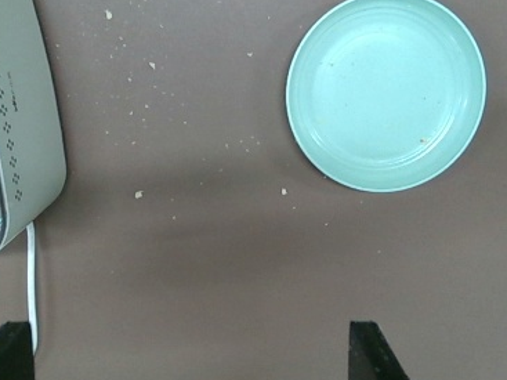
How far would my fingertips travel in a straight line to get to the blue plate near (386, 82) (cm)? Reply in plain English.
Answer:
About 43.0 centimetres straight-line.
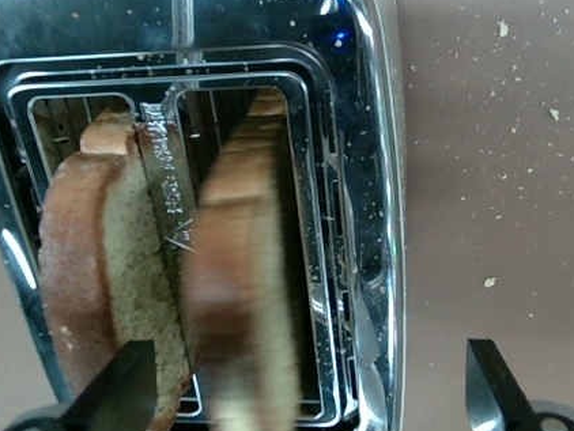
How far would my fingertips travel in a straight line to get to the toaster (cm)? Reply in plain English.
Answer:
About 11.5 centimetres straight-line.
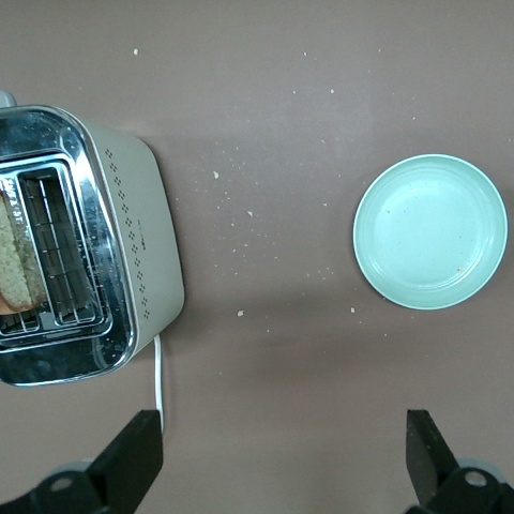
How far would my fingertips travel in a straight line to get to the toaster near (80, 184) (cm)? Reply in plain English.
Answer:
About 29.9 centimetres straight-line.
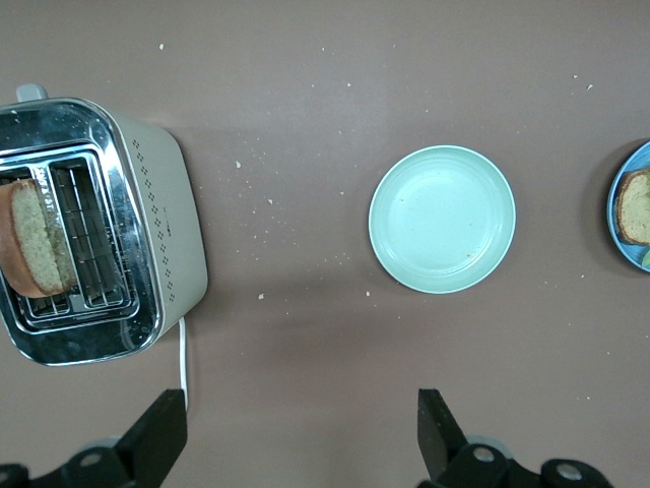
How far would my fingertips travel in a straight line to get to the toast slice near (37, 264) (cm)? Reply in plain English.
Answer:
About 29.8 centimetres straight-line.
